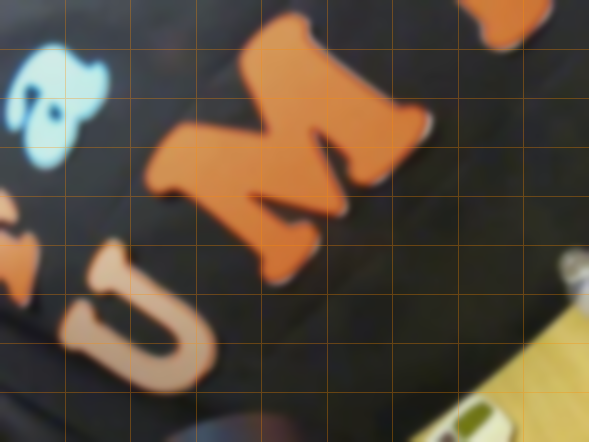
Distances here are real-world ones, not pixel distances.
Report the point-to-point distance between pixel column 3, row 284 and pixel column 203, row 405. 52.8 cm
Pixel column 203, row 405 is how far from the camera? 82.0 cm
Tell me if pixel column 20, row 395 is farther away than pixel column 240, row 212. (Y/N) Y
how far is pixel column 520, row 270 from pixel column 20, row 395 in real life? 111.4 cm
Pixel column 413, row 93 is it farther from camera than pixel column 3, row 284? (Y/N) N
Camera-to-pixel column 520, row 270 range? 66.2 cm
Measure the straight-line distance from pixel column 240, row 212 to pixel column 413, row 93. 33.8 cm
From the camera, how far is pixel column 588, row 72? 58.5 cm
